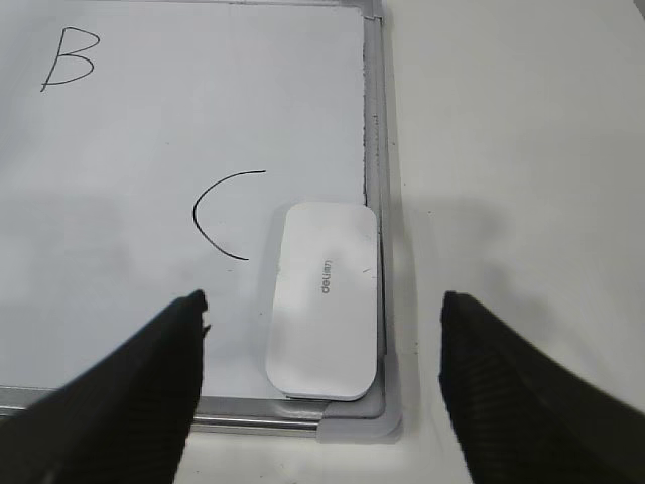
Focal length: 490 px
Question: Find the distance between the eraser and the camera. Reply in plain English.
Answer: Relative to the camera, the eraser sits at a depth of 29 cm.

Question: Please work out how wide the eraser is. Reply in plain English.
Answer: Width-wise, the eraser comes in at 6 cm.

